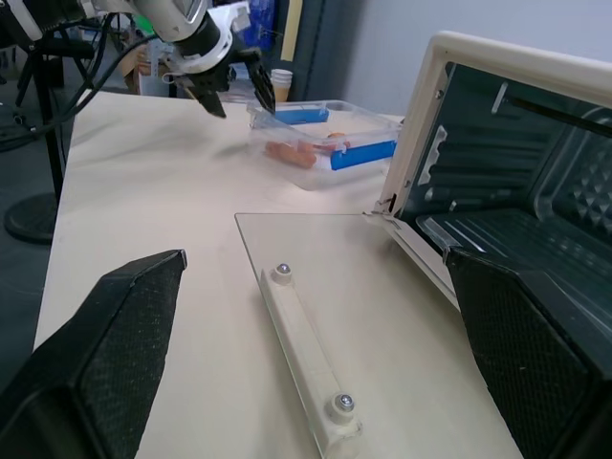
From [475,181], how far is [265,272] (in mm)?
234

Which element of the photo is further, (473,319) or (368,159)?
(368,159)

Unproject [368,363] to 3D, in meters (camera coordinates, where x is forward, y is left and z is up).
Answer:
(0.248, -0.045, -0.089)

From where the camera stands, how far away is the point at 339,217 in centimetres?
41.3

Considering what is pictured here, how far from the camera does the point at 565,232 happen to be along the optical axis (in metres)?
0.383

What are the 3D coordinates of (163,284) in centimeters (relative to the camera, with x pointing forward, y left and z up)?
(8.6, 3.1, -1.3)

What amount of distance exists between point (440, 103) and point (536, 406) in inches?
11.01

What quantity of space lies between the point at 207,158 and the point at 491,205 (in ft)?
1.098

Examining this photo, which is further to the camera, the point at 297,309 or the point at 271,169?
the point at 271,169

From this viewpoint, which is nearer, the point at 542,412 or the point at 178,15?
the point at 542,412

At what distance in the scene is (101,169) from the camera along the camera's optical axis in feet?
1.327

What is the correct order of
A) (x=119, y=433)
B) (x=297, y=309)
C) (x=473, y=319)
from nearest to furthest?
1. (x=119, y=433)
2. (x=473, y=319)
3. (x=297, y=309)

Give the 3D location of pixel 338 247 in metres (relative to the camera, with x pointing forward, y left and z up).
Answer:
(0.366, -0.036, -0.017)

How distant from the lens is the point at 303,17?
1.186 m

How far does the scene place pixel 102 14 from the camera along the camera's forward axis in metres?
0.372

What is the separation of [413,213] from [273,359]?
0.633 feet

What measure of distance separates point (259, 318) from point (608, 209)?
35.2cm

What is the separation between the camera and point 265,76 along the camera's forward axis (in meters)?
0.436

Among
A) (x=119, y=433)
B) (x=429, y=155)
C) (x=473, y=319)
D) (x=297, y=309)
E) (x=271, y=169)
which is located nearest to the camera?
(x=119, y=433)

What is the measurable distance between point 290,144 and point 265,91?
0.232ft

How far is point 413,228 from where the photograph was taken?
358 mm

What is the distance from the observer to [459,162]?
0.342 m

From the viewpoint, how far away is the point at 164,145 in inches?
19.12
